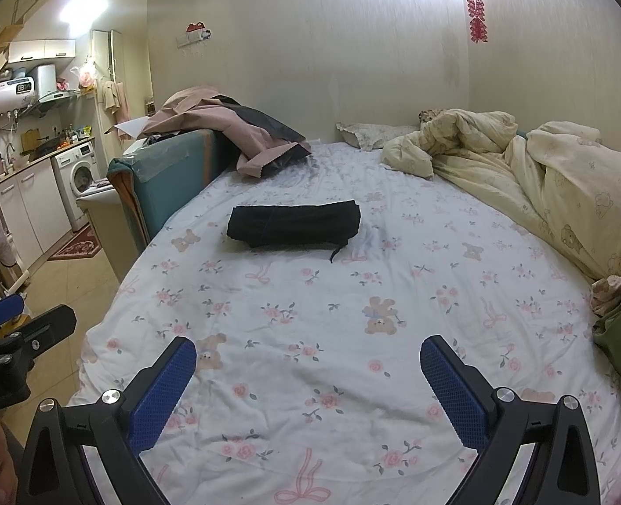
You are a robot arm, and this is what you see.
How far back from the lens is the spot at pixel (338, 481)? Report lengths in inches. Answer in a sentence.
From where the picture was taken, the spot at pixel (338, 481) is about 7.1 inches away.
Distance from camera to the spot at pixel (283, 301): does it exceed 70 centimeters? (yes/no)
No
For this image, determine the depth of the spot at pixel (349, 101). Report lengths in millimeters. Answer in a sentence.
The estimated depth of the spot at pixel (349, 101) from the camera is 1426 millimeters.
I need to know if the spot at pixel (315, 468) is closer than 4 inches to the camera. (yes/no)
No
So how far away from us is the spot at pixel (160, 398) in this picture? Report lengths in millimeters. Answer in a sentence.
The z-distance from the camera to the spot at pixel (160, 398) is 73 millimeters.
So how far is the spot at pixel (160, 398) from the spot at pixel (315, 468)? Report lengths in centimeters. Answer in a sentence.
Measured in 3D, the distance from the spot at pixel (160, 398) to the spot at pixel (315, 468) is 20.3 centimeters.
